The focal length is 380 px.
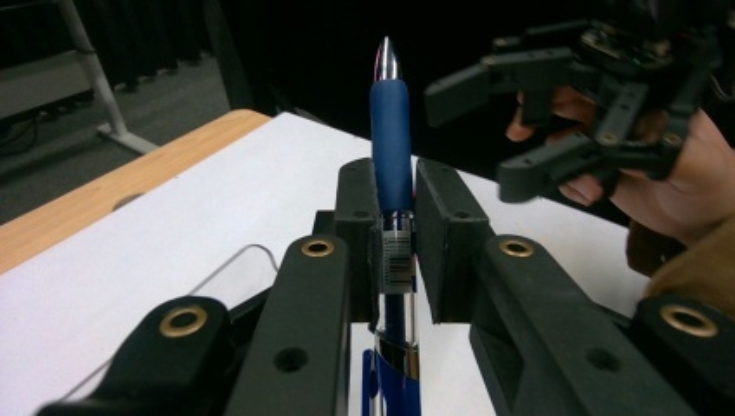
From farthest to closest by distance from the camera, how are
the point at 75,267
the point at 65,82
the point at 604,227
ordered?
1. the point at 65,82
2. the point at 604,227
3. the point at 75,267

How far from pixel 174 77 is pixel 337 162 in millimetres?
2259

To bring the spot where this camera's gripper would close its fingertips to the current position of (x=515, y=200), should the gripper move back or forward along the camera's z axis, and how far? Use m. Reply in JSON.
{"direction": "forward", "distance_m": 0.054}

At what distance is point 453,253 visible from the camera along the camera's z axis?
7.6cm

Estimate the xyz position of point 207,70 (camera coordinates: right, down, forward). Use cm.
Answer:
(-101.3, -87.5, 238.6)

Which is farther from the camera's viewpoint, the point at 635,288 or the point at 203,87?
the point at 203,87

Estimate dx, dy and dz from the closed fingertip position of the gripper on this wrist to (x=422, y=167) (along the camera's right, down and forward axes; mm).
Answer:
(3, -17, -19)

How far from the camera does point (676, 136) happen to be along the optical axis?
0.160 metres

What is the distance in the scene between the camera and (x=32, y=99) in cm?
140.7

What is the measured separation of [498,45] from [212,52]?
2.740 m

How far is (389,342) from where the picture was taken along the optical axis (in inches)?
3.47

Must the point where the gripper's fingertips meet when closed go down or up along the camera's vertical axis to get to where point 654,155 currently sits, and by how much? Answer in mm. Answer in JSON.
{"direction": "up", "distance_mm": 29}

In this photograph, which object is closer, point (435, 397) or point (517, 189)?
point (517, 189)

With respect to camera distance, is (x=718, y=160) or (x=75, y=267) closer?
(x=718, y=160)

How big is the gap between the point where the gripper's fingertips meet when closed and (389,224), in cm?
2.0

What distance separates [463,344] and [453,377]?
29mm

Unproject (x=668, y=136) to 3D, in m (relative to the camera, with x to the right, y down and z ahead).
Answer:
(0.131, -0.031, 0.161)

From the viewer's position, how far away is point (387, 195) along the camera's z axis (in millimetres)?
93

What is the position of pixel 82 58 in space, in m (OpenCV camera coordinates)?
(-1.098, -0.578, 1.442)

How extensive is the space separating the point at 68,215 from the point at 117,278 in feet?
0.473

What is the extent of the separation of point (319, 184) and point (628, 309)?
0.325 m

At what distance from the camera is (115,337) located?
28.2 centimetres

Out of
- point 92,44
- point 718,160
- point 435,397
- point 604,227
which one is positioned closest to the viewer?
point 718,160

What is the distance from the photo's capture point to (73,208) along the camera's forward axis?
411 mm

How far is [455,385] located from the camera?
0.869 feet

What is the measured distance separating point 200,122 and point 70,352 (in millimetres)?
1790

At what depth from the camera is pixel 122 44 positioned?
78.03 inches
